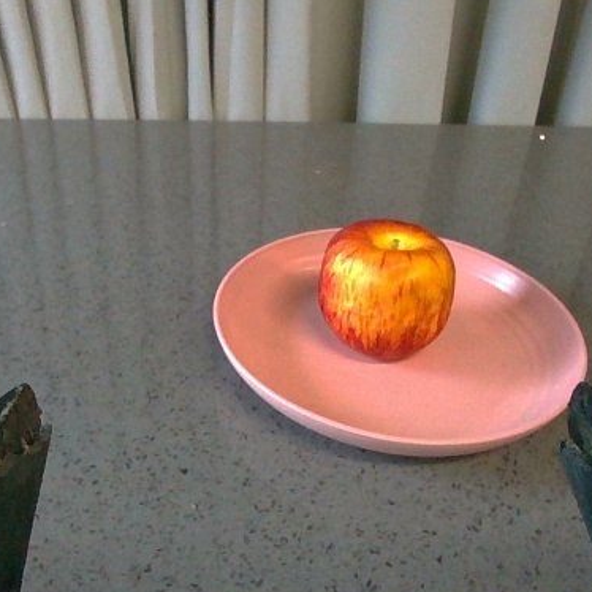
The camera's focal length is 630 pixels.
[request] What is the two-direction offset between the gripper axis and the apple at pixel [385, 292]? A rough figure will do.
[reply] right by 0.06 m and down by 0.10 m
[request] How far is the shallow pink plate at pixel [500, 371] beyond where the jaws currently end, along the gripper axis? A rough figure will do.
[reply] 0.18 m
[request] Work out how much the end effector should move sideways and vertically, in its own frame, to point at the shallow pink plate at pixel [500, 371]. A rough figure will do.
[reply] right by 0.13 m and down by 0.15 m
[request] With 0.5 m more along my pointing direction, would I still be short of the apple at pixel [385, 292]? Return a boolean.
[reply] false
